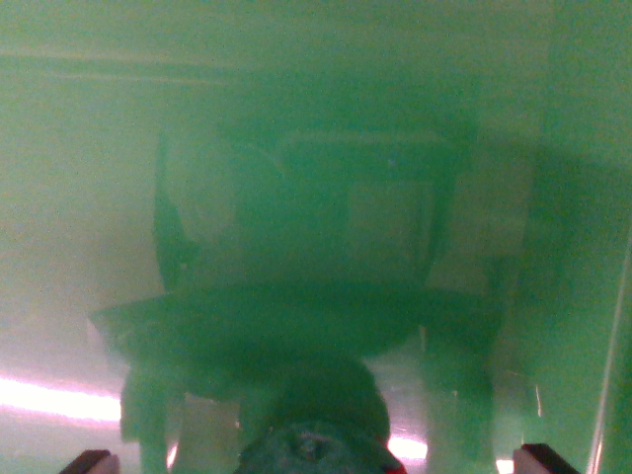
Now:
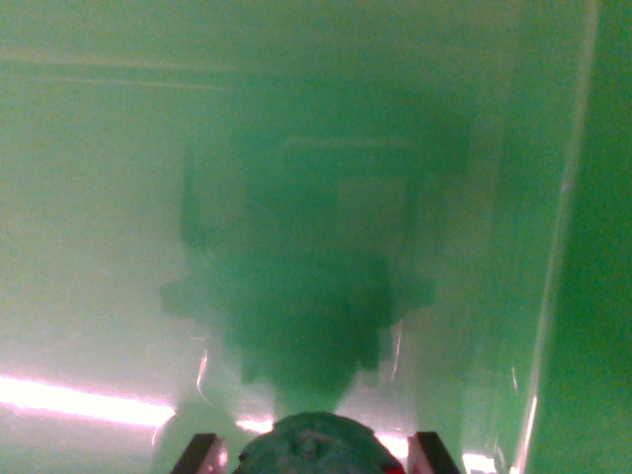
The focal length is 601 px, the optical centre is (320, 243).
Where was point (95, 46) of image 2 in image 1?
out of view
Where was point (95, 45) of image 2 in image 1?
out of view
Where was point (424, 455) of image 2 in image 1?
on the gripper
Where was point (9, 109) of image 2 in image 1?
out of view
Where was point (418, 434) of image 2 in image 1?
on the gripper
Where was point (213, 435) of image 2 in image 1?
on the gripper
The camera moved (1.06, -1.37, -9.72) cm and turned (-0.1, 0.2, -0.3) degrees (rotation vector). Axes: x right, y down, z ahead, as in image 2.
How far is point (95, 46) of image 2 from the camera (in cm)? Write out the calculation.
Match in image 1: out of view, so can't triangulate
Estimated depth ~ 15.5 cm
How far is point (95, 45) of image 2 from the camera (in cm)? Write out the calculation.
Match in image 1: out of view, so can't triangulate
Estimated depth ~ 15.5 cm
